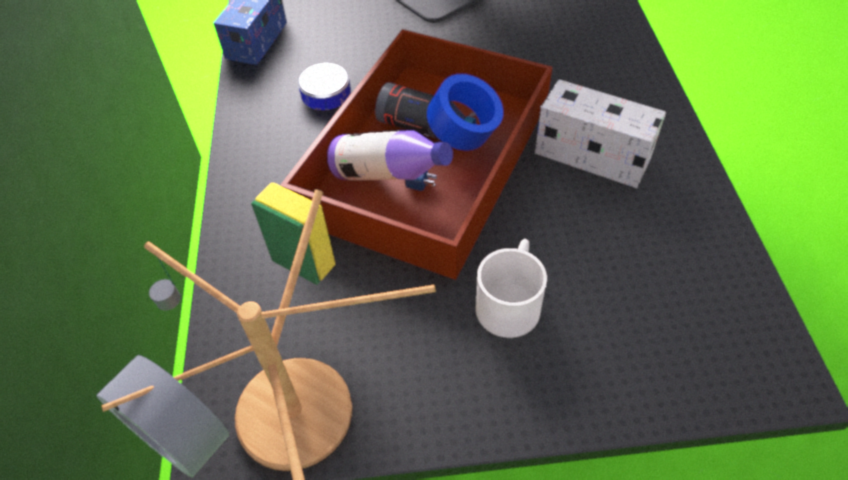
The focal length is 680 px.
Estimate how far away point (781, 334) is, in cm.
84.7
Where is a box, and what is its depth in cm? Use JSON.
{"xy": [598, 132], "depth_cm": 95.9}
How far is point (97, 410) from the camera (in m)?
1.16
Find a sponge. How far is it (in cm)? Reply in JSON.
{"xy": [287, 231], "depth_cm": 75.2}
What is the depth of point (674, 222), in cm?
96.0
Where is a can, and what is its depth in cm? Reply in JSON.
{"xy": [324, 86], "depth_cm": 111.0}
